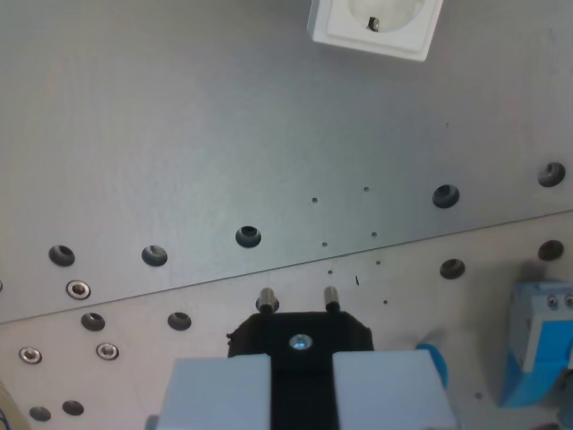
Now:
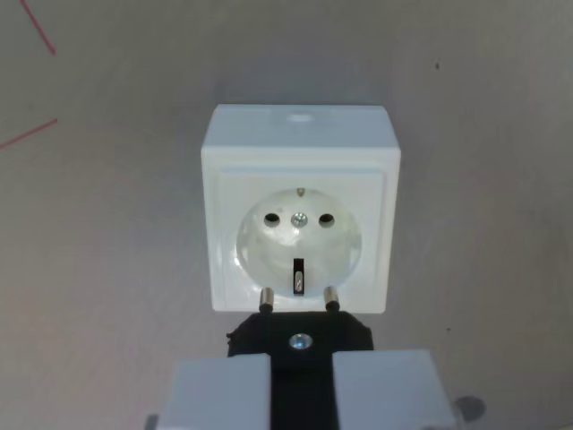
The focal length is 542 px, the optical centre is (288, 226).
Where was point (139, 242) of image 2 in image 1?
[246, 12]
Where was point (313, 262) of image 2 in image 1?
[383, 21]
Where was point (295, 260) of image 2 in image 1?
[370, 19]
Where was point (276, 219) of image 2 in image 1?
out of view
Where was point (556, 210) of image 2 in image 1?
[536, 39]
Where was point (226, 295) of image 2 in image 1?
[328, 24]
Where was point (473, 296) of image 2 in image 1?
[469, 99]
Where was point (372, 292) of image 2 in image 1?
[422, 38]
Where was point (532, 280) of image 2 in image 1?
[510, 93]
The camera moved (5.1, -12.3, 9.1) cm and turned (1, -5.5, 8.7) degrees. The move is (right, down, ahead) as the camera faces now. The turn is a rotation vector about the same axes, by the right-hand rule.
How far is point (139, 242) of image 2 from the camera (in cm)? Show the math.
In image 1: (246, 12)
Lens distortion: small
With the camera's turn undone = (246, 12) rotated by (-1, 5.5, -8.7) degrees = (267, 29)
Shift in y = 29 - 242 = -213 px
Pixels from centre = 29 - 226 = -197 px
Depth = (focal length * move down - pixels from centre * move ahead) / shift = (542 * (-12.3) - (-197) * 9.1) / (-213) = (-6666.6 - (-1792.7)) / (-213) = -4873.9 / (-213) = 22.9 cm
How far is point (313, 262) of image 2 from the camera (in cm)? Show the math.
In image 1: (383, 21)
Lens distortion: small
With the camera's turn undone = (383, 21) rotated by (-1, 5.5, -8.7) degrees = (405, 12)
Shift in y = 12 - 262 = -250 px
Pixels from centre = 12 - 226 = -214 px
Depth = (focal length * move down - pixels from centre * move ahead) / shift = (542 * (-12.3) - (-214) * 9.1) / (-250) = (-6666.6 - (-1947.4)) / (-250) = -4719.2 / (-250) = 18.9 cm
